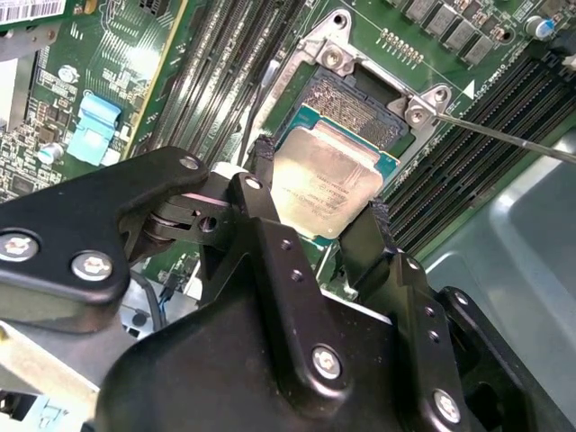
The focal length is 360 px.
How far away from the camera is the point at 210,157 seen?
18.1 centimetres

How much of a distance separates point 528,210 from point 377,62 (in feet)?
0.337

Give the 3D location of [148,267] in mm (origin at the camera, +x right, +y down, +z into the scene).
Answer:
(-89, 35, 230)

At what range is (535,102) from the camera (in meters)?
0.158

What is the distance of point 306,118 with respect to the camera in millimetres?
136

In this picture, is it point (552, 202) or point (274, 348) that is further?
point (552, 202)

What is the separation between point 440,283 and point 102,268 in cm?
18.2

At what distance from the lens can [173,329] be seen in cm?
6.2

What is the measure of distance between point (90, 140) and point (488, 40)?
0.609 ft

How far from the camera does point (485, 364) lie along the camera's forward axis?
0.095m

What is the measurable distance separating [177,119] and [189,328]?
129mm

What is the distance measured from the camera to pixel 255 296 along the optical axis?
0.076 meters

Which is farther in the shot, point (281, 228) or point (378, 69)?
point (378, 69)

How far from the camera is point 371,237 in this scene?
13.8 cm

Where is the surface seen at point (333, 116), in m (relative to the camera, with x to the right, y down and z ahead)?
(0.022, -0.045, 0.165)

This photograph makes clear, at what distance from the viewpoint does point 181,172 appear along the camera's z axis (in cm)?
9.9

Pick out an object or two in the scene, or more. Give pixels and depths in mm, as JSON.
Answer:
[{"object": "cpu", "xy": [335, 170], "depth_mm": 137}, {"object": "socket", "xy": [355, 108], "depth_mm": 162}]

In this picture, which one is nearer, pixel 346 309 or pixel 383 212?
pixel 346 309
